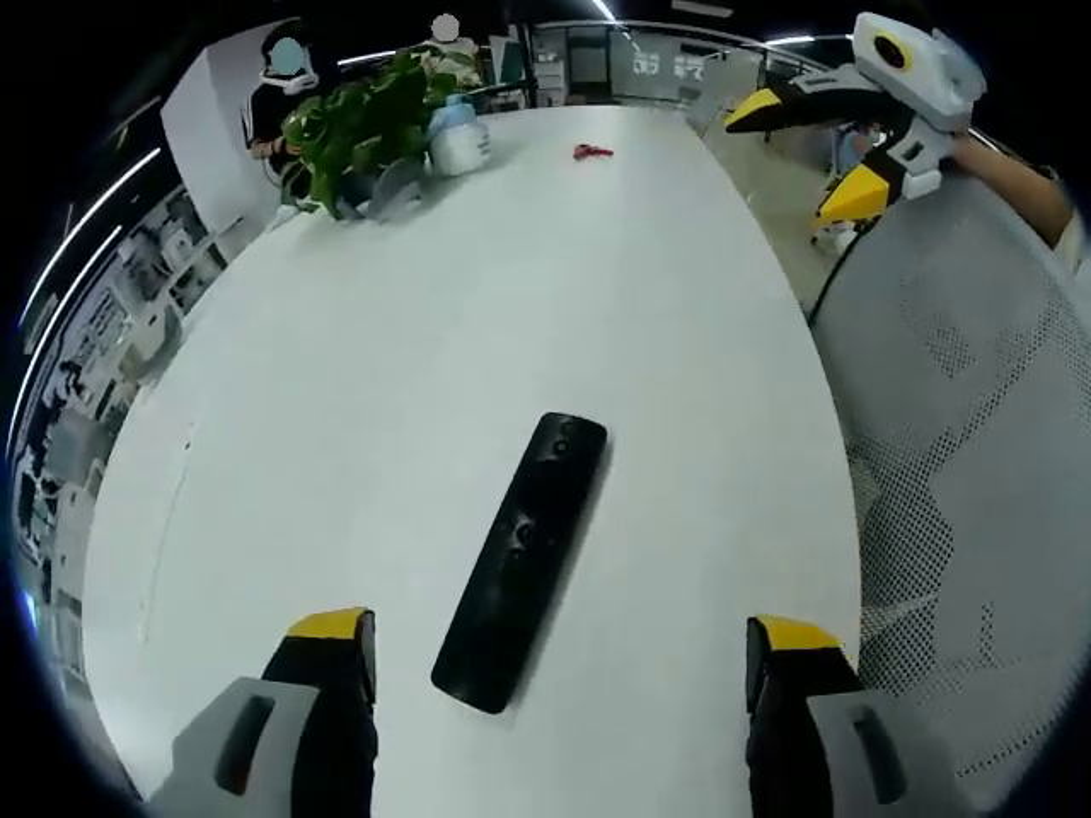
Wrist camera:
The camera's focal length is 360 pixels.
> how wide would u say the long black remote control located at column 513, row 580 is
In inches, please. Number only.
1.4
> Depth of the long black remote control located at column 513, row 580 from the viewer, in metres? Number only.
0.147
